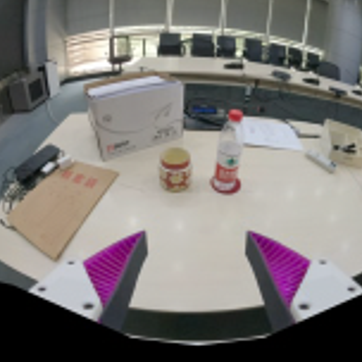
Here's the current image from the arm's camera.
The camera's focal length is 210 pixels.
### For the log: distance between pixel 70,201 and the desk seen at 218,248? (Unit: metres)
0.412 m

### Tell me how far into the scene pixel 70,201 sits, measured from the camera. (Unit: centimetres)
The camera is 52.8 cm from pixel 70,201.

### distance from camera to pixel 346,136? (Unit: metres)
Close to 0.668 m.

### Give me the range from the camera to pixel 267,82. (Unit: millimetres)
It's 1737 mm away.

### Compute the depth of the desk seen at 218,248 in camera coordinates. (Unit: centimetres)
The camera is 44.6 cm from the desk seen at 218,248.

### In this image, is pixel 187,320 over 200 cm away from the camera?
No.

